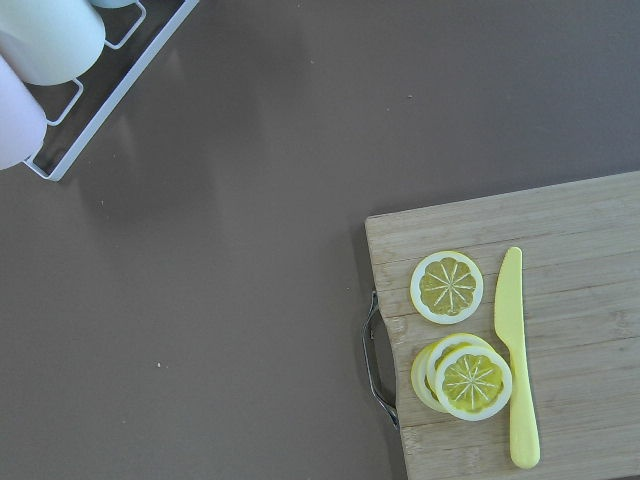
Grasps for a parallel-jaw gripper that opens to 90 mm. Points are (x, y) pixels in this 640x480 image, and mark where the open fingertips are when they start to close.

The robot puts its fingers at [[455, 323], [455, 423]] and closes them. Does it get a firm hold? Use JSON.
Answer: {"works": true}

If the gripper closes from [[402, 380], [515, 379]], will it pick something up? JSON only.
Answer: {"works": true}

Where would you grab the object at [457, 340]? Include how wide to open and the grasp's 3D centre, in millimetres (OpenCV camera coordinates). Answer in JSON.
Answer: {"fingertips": [[461, 429], [463, 318]], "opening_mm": 88, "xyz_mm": [113, 104, 371]}

